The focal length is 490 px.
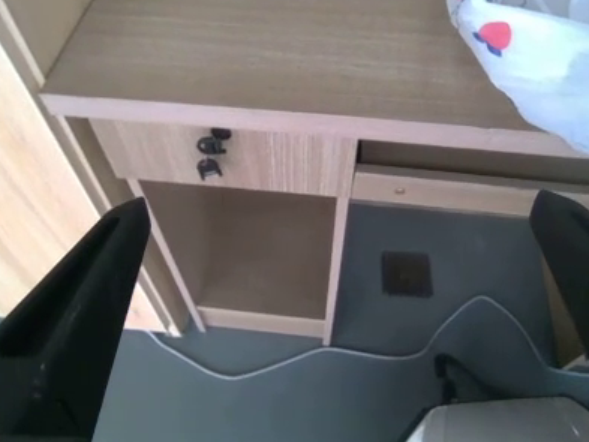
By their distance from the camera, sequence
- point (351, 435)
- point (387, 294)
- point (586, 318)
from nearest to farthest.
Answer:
point (586, 318) < point (351, 435) < point (387, 294)

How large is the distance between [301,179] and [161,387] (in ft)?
2.170

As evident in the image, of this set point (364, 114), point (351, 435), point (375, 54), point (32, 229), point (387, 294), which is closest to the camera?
point (364, 114)

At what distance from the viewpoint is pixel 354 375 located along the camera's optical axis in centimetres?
103.0

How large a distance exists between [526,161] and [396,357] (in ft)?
2.025

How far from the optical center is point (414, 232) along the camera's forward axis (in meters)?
1.224

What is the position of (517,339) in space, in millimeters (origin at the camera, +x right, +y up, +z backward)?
(484, -258, -1064)

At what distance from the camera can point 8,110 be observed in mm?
513

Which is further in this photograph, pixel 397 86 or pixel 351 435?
pixel 351 435

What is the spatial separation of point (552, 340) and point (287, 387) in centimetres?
58.0

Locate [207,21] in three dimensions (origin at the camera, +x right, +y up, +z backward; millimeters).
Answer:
(-96, 220, -552)

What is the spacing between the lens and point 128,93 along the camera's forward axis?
486 mm

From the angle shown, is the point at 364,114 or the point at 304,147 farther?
the point at 304,147

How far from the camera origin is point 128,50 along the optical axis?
523mm

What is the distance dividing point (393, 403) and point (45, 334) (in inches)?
39.39

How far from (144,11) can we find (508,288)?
3.151ft

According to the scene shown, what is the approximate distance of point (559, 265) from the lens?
0.388 ft

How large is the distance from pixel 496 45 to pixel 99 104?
0.370 m

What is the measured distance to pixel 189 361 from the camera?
1049 mm

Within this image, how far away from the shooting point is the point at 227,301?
98.8 centimetres

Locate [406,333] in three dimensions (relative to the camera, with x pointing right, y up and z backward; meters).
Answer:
(0.247, -0.249, -1.080)

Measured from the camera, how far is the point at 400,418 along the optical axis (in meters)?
0.988

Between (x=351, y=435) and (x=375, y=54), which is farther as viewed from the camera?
(x=351, y=435)
